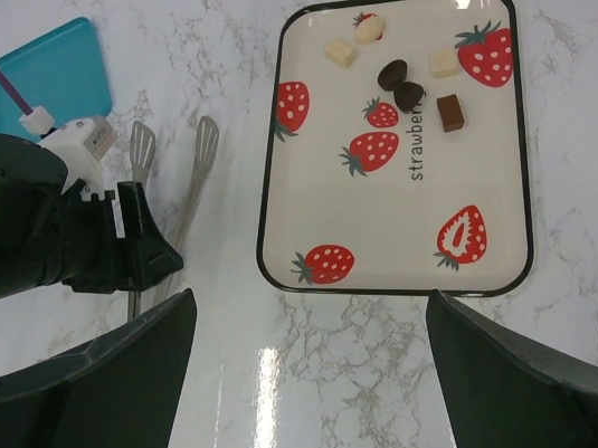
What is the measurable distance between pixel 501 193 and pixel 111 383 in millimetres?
414

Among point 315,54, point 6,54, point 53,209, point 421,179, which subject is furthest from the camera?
point 6,54

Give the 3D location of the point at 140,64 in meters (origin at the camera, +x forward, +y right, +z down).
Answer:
(0.609, -0.216, -0.218)

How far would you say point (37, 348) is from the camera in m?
0.508

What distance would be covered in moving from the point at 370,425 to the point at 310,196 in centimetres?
23.7

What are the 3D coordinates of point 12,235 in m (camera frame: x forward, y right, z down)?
(0.287, -0.186, 0.007)

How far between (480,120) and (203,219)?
31.9 cm

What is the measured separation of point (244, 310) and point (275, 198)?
12.5cm

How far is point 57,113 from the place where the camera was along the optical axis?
616 mm

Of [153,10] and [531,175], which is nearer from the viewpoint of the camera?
[531,175]

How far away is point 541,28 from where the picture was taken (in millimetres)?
471

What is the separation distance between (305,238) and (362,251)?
62mm

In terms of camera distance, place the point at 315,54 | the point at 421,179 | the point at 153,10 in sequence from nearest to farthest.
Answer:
the point at 421,179, the point at 315,54, the point at 153,10

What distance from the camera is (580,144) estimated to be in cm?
42.1

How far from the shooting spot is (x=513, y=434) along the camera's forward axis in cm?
8.2

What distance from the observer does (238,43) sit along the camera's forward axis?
575 millimetres

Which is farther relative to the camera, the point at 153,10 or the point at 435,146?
the point at 153,10

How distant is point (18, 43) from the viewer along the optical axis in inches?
27.13

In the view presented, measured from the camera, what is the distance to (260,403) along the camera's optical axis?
0.422m

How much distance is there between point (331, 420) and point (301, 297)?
0.121 metres

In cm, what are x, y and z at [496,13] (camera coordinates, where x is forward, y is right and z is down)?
(48.4, 22.0, -23.4)

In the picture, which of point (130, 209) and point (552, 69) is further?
point (552, 69)

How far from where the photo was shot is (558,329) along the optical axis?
375 millimetres
